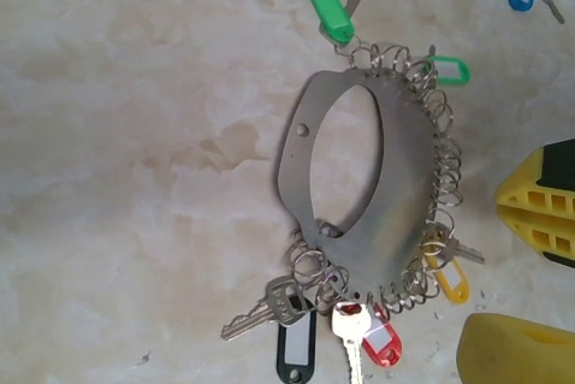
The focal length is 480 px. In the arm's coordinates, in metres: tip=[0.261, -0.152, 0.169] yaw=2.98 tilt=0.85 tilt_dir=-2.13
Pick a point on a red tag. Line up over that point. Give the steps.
Red tag: pixel (381, 343)
Where the gripper would land: (95, 320)
Offset right in the picture: about 0.171 m
Offset up in the picture: about -0.014 m
Picture right, in the arm's axes = (cos(yaw), sin(yaw)) = (cos(2.98), sin(2.98)) = (-0.987, 0.161)
Picture up, in the arm's axes = (-sin(yaw), cos(yaw)) = (-0.161, -0.987)
Move = offset right * picture right + offset up * picture up = 0.171 * (-0.987, 0.161) + (-0.014) * (-0.161, -0.987) = (-0.167, 0.041) m
Target = tip + move = (0.261, -0.152) + (-0.167, 0.041) = (0.094, -0.111) m
Distance to move = sqrt((-0.167)^2 + 0.041^2) = 0.172 m
Already lined up (within 0.02 m)? 0.172 >= 0.02, so no
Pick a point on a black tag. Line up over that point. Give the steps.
Black tag: pixel (295, 352)
Where the gripper would land: (95, 320)
Offset right in the picture: about 0.111 m
Offset up in the picture: about -0.016 m
Picture right, in the arm's axes = (cos(yaw), sin(yaw)) = (cos(2.98), sin(2.98)) = (-0.987, 0.161)
Picture up, in the arm's axes = (-sin(yaw), cos(yaw)) = (-0.161, -0.987)
Move = offset right * picture right + offset up * picture up = 0.111 * (-0.987, 0.161) + (-0.016) * (-0.161, -0.987) = (-0.107, 0.034) m
Target = tip + move = (0.261, -0.152) + (-0.107, 0.034) = (0.154, -0.118) m
Distance to move = sqrt((-0.107)^2 + 0.034^2) = 0.112 m
Already lined up (within 0.02 m)? 0.112 >= 0.02, so no
